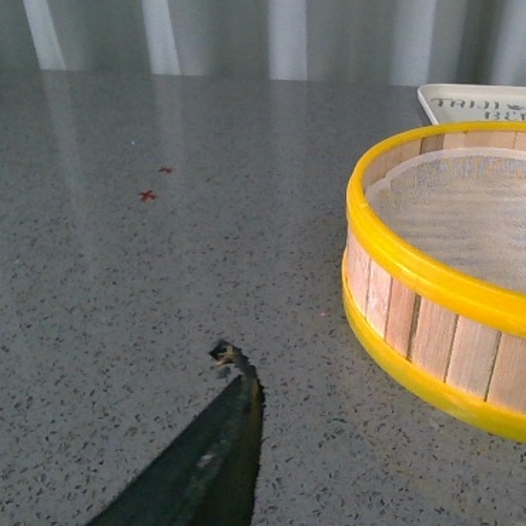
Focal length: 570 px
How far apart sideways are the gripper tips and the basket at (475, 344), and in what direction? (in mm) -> Around 40 mm right.
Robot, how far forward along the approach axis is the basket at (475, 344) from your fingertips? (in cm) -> 10.1 cm along the approach axis.
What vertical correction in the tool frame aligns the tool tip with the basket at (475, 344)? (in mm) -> Move the gripper 68 mm down.
